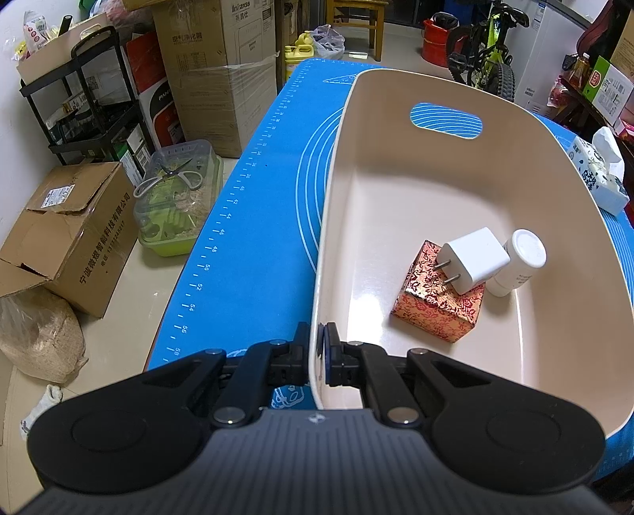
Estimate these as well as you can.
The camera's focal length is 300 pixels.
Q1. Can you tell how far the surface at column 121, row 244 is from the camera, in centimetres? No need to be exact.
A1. 72 centimetres.

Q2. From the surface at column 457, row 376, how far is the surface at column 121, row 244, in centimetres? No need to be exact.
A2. 90 centimetres.

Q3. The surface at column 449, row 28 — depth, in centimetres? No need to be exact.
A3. 139 centimetres.

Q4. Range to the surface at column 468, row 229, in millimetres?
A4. 281 millimetres.

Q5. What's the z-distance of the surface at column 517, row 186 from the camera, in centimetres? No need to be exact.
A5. 26 centimetres.

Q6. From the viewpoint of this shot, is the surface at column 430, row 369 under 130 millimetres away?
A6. Yes.

